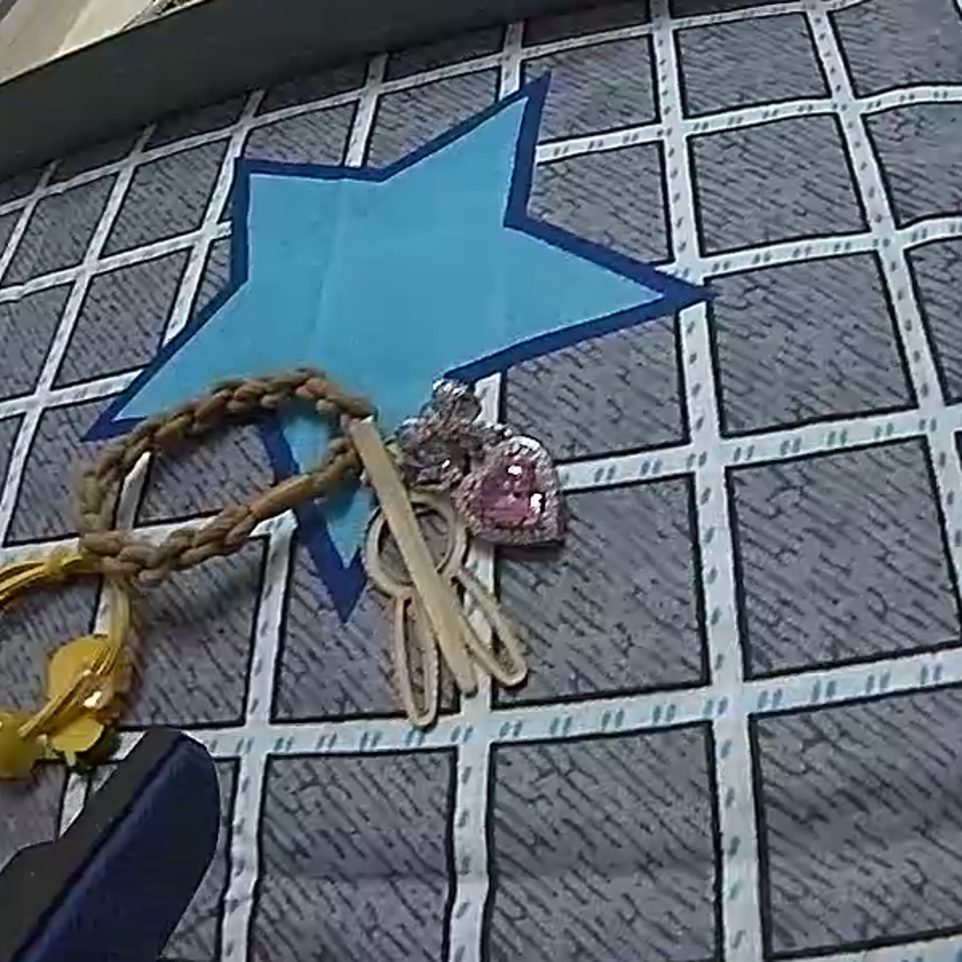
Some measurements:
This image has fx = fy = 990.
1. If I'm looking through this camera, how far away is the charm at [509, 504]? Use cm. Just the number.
16.1
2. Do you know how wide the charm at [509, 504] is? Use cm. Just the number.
1.7
